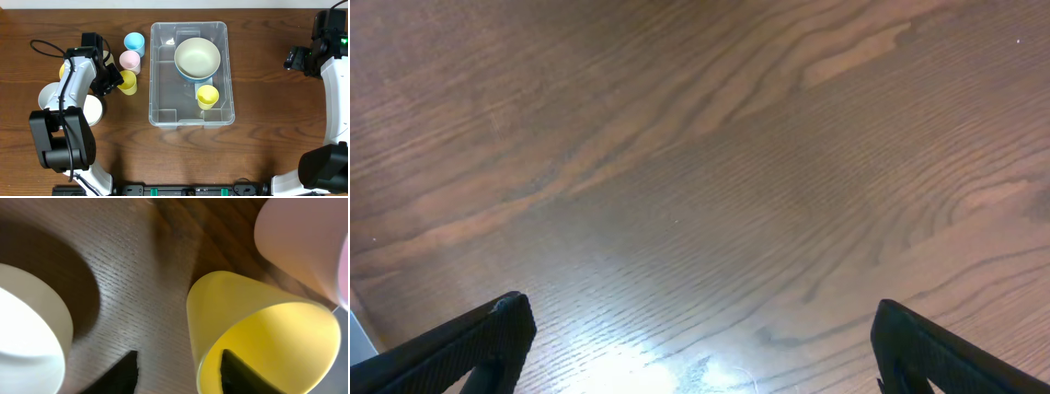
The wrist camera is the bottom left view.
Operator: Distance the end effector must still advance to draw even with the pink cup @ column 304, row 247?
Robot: Roughly 17 millimetres.
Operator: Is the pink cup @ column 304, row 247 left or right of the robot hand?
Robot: Right, judging by the image.
